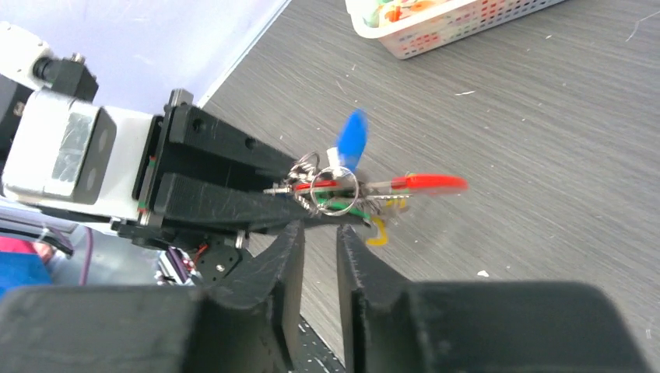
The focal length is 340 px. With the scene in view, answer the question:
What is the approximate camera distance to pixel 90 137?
0.134 metres

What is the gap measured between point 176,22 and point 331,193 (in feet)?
1.976

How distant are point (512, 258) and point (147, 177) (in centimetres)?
36.6

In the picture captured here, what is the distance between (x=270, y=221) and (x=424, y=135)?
12.68 inches

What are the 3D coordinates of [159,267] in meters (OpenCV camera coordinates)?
(-0.287, 0.134, 0.580)

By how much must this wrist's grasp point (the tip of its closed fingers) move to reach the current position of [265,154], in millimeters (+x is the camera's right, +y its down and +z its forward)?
(-34, -40, 54)

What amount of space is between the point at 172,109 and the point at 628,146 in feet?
1.463

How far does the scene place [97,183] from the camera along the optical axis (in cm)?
14.6

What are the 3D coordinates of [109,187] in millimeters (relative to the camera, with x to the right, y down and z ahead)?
(-112, -2, 172)

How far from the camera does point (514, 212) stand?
38.4cm

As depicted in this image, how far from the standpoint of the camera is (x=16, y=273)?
645mm

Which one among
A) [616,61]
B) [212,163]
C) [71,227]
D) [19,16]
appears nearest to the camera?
[212,163]

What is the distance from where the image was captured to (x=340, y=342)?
0.416m

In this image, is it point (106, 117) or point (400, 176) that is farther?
point (400, 176)

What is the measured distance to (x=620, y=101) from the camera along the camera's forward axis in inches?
14.82

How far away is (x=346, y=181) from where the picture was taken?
19.9 cm

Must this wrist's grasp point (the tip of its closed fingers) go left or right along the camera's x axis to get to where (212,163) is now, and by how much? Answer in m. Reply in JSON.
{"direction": "left", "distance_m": 0.064}

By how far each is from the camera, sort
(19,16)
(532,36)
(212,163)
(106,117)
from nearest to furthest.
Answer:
(106,117) < (212,163) < (532,36) < (19,16)

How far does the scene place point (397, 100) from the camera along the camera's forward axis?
0.498 m

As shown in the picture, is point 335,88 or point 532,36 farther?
point 335,88

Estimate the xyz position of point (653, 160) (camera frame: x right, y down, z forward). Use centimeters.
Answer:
(34.0, -3.1, 34.6)

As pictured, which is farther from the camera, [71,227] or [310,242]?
[71,227]

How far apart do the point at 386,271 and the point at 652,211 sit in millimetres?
392

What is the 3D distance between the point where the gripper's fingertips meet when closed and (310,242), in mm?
336

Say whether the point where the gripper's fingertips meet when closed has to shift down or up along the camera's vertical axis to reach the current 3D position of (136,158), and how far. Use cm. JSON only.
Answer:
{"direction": "up", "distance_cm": 3.5}

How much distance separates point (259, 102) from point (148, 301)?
24.40 inches

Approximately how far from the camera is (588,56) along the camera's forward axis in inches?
16.02
